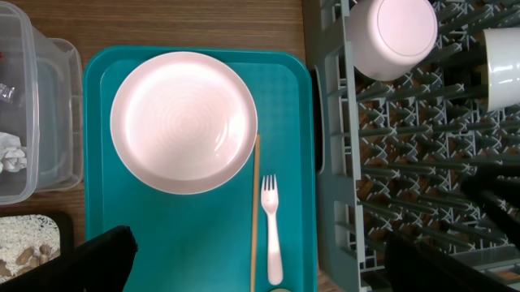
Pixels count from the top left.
From the camera's view, does putting your hand on the right side of the cup at (502, 37) and pushing move the cup at (502, 37) toward the chopstick at (257, 143)?
Options: yes | no
=> yes
If every pixel's x is replaced by the image width minus x, which side of the cup at (502, 37) does the chopstick at (257, 143) land on, right or left?
Options: right | left
=> right
